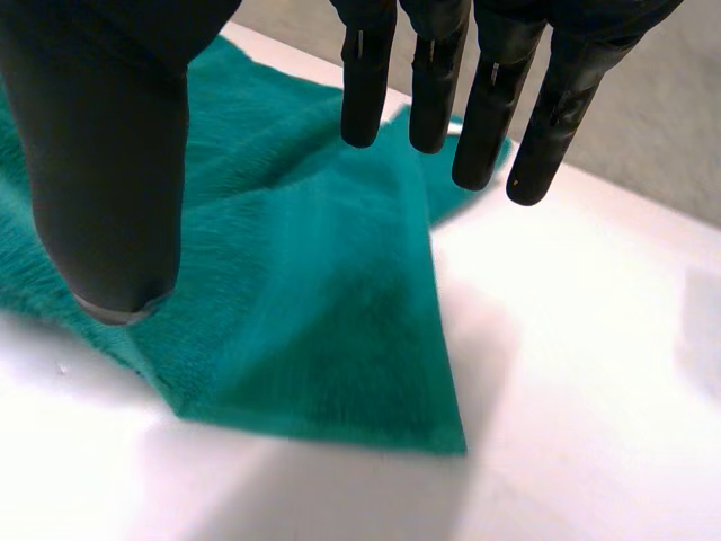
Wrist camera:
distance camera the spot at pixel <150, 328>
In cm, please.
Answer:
Approx. 17.7 centimetres
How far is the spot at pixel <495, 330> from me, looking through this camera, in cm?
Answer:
Approx. 24.0 centimetres
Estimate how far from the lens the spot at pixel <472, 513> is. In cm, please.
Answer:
Approx. 15.2 centimetres
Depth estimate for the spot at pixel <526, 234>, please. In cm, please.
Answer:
Approx. 35.5 centimetres
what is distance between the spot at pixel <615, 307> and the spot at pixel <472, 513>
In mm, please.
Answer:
Approx. 207 millimetres
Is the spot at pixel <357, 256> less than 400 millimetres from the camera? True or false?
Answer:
True
